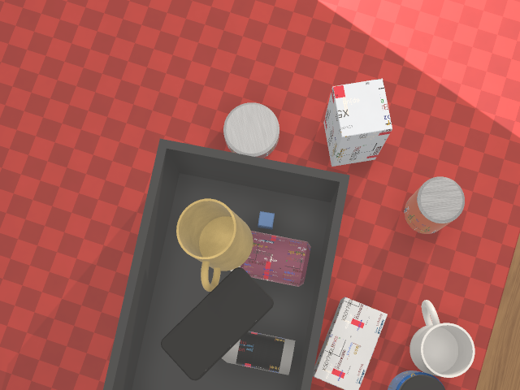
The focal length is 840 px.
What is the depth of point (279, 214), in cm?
128.4
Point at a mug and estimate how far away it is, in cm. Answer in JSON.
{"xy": [212, 236], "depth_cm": 121.8}
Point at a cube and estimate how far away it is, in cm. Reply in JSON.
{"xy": [266, 220], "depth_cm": 126.1}
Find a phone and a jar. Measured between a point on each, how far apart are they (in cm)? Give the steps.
Phone: at (217, 323), depth ≈ 113.6 cm
Jar: at (278, 259), depth ≈ 120.5 cm
Offset across the image ≈ 11.7 cm
Depth offset = 120.5 - 113.6 = 6.9 cm
Distance = sqrt(offset across the image^2 + depth offset^2) = sqrt(11.7^2 + 6.9^2) = 13.6 cm
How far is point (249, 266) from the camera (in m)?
1.211
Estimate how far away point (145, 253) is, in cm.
113.1
